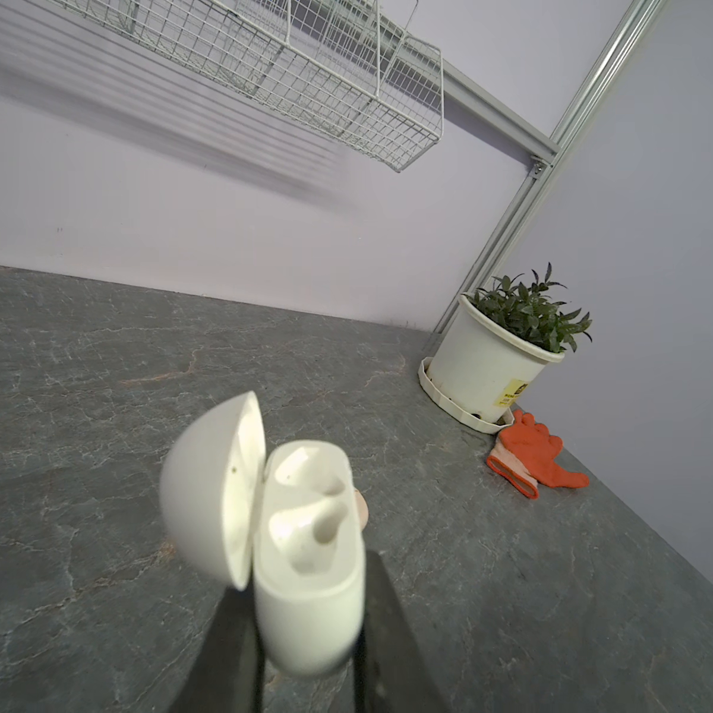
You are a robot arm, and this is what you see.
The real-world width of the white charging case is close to 3 centimeters.
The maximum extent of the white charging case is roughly 5 centimeters.
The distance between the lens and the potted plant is 56 centimeters.
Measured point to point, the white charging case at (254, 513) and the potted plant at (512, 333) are 57 centimeters apart.
